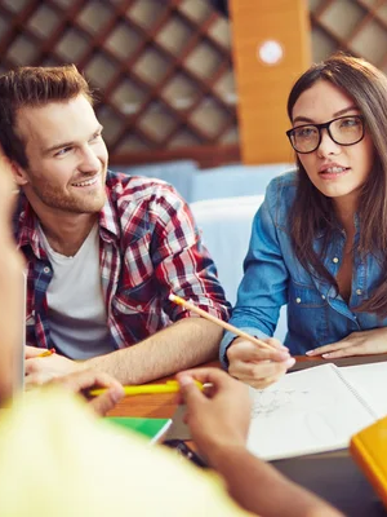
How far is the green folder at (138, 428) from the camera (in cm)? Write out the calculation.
Edges: (104, 418), (172, 421)
Physical span ≈ 5.4 cm
Span in the image = √((172 - 104)² + (421 - 418)²) = 68 px
Focal length ≈ 710 px
Depth = focal length × physical span / span in the image = 710 × 5.4 / 68 = 56.4 cm
